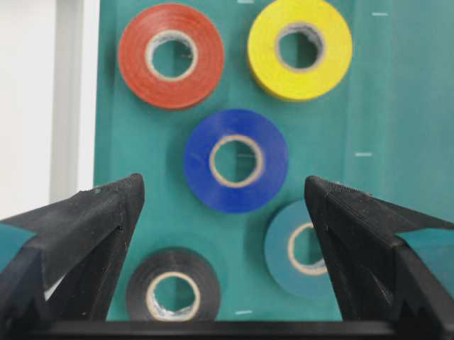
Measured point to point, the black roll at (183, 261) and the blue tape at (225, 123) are 105 millimeters apart.
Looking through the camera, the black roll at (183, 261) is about 325 millimeters away.
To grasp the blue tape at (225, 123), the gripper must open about 75 millimeters.
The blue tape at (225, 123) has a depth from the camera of 329 millimeters.
